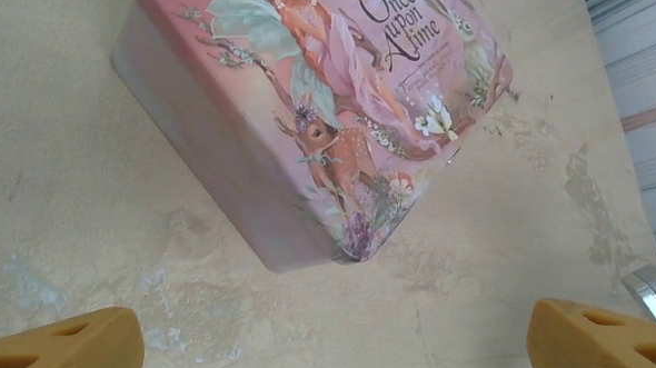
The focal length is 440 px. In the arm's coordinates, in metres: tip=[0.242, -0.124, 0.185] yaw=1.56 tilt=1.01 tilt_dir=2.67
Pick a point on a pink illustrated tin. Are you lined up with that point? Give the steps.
Pink illustrated tin: at (309, 89)
Spot straight below the gripper: (136, 336)
Offset right in the picture ≈ 0.044 m
Offset up in the picture ≈ 0.118 m
Picture right, in the arm's axes = (cos(yaw), sin(yaw)) = (cos(1.56), sin(1.56)) = (0.011, 1.000)
Picture up, in the arm's axes = (-sin(yaw), cos(yaw)) = (-1.000, 0.011)
Move = offset right × picture right + offset up × picture up = 0.044 × (0.011, 1.000) + 0.118 × (-1.000, 0.011) = (-0.118, 0.045) m
Goal = tip + move = (0.242, -0.124) + (-0.118, 0.045) = (0.124, -0.079) m
Length of the move = √((-0.118)² + 0.045²) = 0.126 m
Lined up (within 0.02 m)? 0.126 ≥ 0.02, so no
